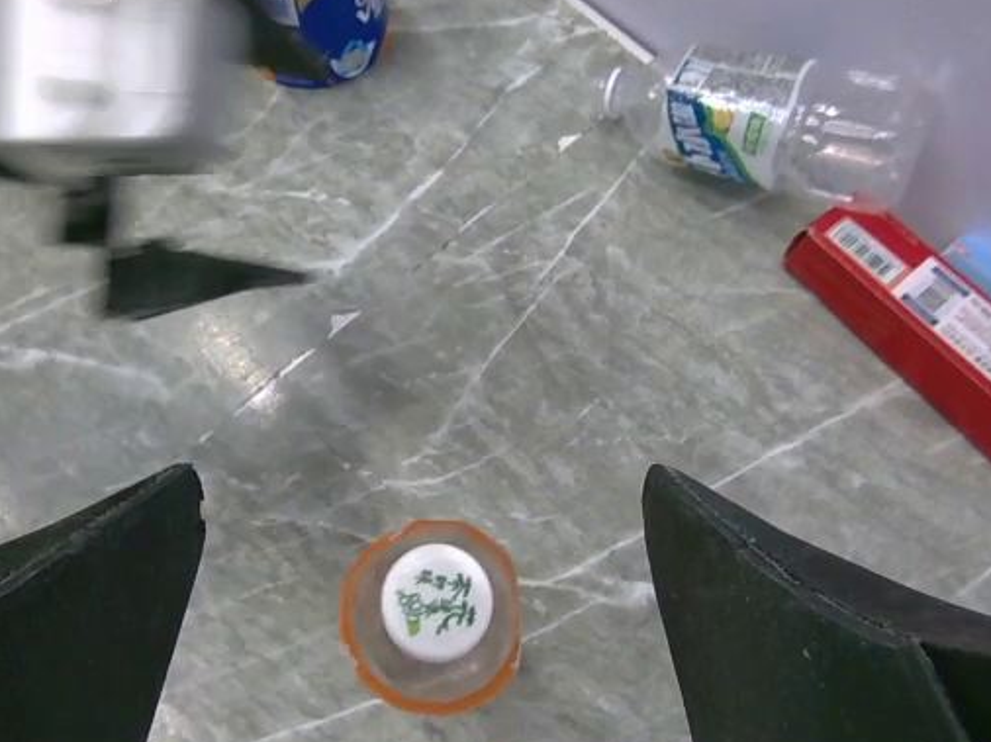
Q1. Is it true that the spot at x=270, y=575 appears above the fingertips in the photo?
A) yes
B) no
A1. B

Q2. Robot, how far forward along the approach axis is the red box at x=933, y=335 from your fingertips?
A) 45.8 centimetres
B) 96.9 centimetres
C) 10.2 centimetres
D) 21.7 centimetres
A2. D

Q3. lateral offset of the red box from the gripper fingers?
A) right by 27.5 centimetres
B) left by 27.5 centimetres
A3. A

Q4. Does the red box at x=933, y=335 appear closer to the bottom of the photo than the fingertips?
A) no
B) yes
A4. A

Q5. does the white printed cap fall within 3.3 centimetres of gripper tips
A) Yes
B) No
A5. B

